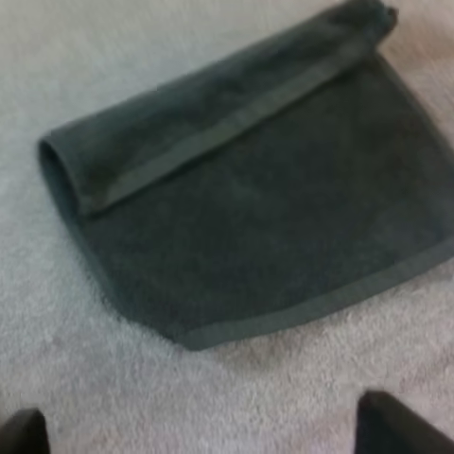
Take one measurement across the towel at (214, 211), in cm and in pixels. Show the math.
True size ~ 25.3 cm
Edge pixels: (92, 266), (428, 117)
Apparent size = sqrt((428 - 92)**2 + (266 - 117)**2) = 368 px
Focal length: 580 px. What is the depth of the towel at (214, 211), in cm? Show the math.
Distance = focal length * true size / apparent size = 580 * 25.3 / 368 = 39.9 cm
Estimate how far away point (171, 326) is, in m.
0.341
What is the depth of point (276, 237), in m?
0.367
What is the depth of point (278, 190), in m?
0.377
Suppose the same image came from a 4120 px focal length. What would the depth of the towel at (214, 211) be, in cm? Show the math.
Distance = focal length * true size / apparent size = 4120 * 25.3 / 368 = 283.2 cm
